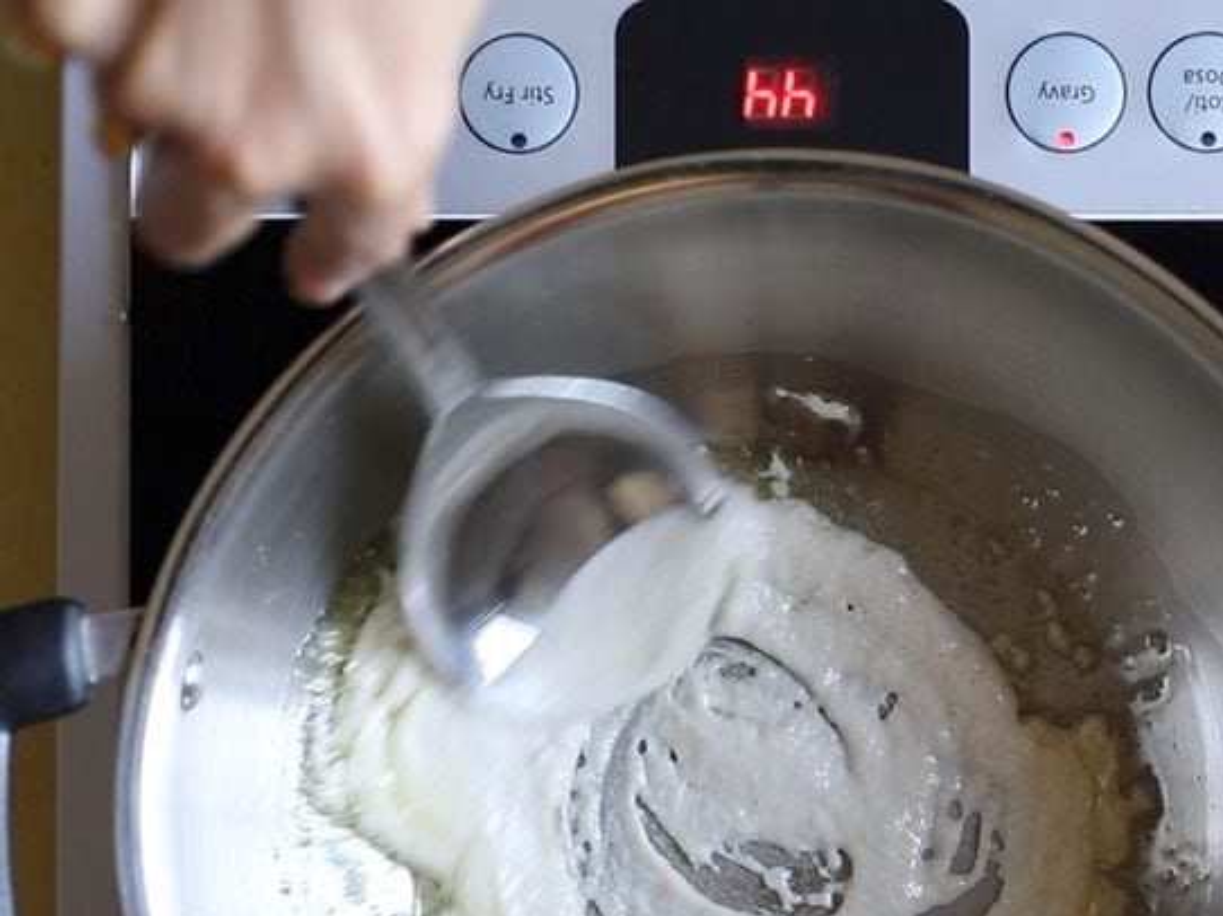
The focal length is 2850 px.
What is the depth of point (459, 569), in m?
0.54
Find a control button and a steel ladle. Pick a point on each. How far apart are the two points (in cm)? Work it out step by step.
Control button: pixel (517, 93), depth ≈ 52.4 cm
Steel ladle: pixel (517, 486), depth ≈ 53.6 cm
Offset in the image plane ≈ 7.1 cm
Depth offset = 53.6 - 52.4 = 1.2 cm
Total distance = √(offset in the image plane² + depth offset²) = √(7.1² + 1.2²) = 7.2 cm
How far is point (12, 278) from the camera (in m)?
0.55
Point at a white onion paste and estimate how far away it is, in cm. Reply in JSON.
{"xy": [761, 867], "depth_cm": 58.0}
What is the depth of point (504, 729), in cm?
56.1
